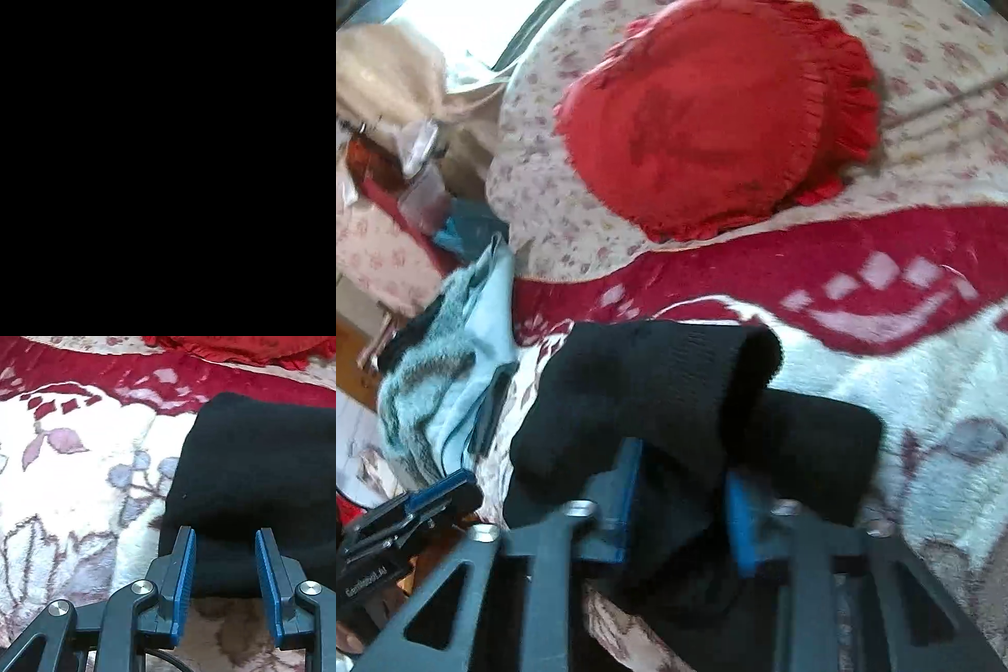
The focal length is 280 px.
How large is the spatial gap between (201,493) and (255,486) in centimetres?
3.2

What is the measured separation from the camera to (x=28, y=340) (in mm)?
359

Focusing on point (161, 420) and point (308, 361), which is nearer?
point (161, 420)

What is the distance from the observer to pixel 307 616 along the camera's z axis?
0.226 feet

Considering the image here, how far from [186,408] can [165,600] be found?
22.9 centimetres

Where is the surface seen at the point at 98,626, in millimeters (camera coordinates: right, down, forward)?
(-22, 37, 76)

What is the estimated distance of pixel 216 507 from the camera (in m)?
0.158

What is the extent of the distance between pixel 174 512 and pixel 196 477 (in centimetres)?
2.6

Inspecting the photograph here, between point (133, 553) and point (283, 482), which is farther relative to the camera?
point (133, 553)

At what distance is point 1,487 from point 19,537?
5.9 centimetres

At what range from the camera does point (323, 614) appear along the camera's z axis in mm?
64

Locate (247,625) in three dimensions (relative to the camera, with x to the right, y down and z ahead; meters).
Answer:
(0.054, 0.090, 0.183)

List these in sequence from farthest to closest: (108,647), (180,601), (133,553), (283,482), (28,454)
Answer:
1. (28,454)
2. (133,553)
3. (283,482)
4. (180,601)
5. (108,647)

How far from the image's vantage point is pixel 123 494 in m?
0.223

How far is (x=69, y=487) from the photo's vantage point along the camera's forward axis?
233mm

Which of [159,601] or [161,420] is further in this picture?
[161,420]

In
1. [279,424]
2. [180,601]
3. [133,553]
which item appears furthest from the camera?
[133,553]

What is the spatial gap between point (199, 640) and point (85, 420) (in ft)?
0.755

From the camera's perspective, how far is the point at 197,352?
1.296 ft

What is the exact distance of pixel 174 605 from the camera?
8.0 cm

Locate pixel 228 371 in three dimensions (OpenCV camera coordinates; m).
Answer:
(0.074, -0.172, 0.322)

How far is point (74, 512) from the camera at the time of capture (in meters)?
0.221

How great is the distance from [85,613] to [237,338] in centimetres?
41.2
